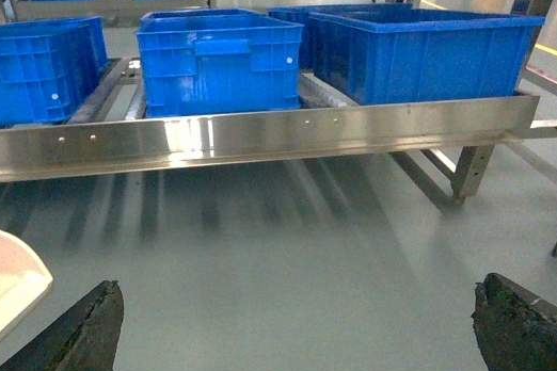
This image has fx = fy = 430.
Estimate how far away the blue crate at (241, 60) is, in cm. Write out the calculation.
Real size ≈ 29.8 cm
Edge pixels: (142, 67), (297, 57)
Size in the image = sqrt((297 - 142)^2 + (67 - 57)^2) = 155 px
Depth = focal length * real size / size in the image = 430 * 29.8 / 155 = 82.7 cm
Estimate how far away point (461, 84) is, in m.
0.901
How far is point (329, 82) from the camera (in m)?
1.038
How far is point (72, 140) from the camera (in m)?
0.791
